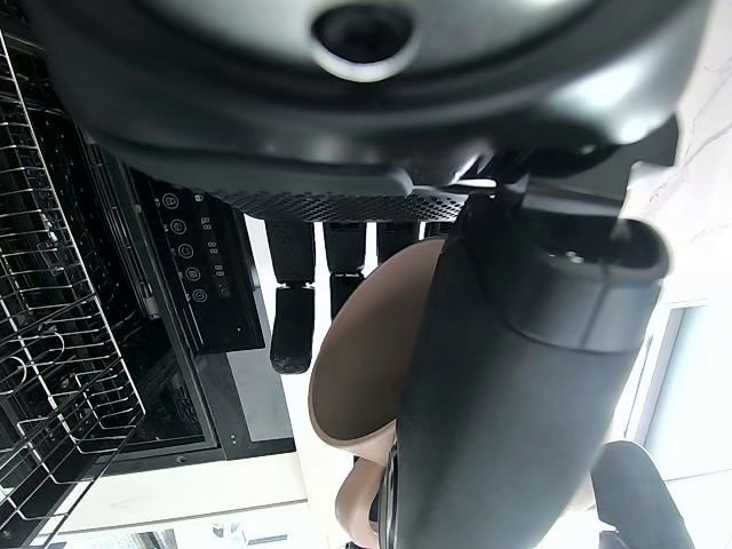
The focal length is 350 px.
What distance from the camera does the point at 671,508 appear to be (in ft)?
0.39

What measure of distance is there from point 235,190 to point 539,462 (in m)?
0.08

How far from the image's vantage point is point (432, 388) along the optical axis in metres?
0.07

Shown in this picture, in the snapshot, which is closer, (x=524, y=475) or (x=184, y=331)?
(x=524, y=475)

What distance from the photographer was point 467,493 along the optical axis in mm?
74

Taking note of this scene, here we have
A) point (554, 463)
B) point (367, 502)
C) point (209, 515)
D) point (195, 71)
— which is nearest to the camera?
point (195, 71)

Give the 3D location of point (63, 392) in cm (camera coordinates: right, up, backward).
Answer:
(-38.2, -12.5, -41.3)

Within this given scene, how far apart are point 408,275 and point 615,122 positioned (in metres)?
0.09

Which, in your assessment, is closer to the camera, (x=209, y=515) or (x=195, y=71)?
(x=195, y=71)

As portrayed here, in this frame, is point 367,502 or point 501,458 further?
point 367,502

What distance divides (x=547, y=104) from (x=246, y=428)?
0.51m

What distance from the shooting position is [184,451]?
0.47 meters

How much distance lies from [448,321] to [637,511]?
115 millimetres

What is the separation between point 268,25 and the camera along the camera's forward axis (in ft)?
0.13

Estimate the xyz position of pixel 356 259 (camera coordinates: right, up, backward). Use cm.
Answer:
(-1.2, 1.4, -16.0)

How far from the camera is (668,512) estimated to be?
118 mm

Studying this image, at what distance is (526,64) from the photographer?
44 millimetres

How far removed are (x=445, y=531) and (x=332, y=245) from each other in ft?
0.37

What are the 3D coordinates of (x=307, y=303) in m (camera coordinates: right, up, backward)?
(-0.034, -0.007, -0.156)

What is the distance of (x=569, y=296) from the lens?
5.2cm

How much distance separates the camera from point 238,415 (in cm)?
45.2

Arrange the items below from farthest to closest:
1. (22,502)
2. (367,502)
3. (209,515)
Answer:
1. (209,515)
2. (22,502)
3. (367,502)
